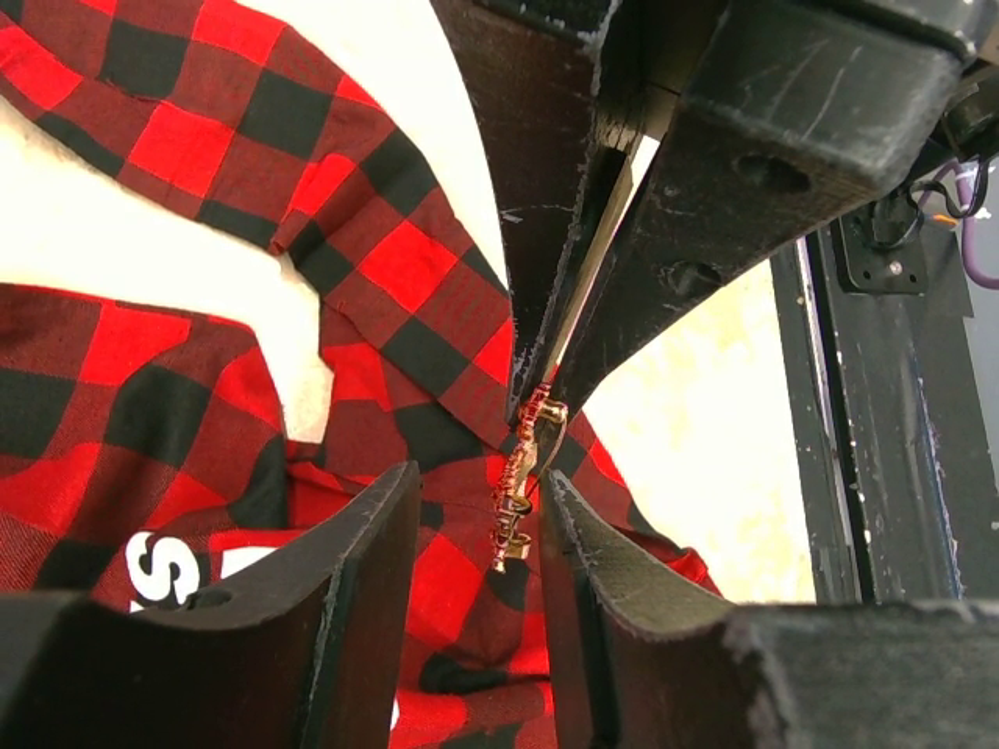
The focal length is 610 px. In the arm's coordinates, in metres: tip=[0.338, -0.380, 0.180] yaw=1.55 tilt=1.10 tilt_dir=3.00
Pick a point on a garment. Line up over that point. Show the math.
Garment: pixel (141, 412)
Spot straight below the gripper: (412, 505)
Gap right in the picture ≈ -0.119 m
Gap up in the picture ≈ 0.036 m
Picture right, in the arm's axes = (cos(yaw), sin(yaw)) = (cos(1.55), sin(1.55)) = (0.021, 1.000)
Picture up, in the arm's axes = (-sin(yaw), cos(yaw)) = (-1.000, 0.021)
Move = gap right × picture right + gap up × picture up = -0.119 × (0.021, 1.000) + 0.036 × (-1.000, 0.021) = (-0.038, -0.118) m
Goal = tip + move = (0.338, -0.380) + (-0.038, -0.118) = (0.300, -0.498) m
Distance to move = √((-0.038)² + (-0.118)²) = 0.124 m
Lined up before the move (within 0.02 m)? 0.124 ≥ 0.02, so no
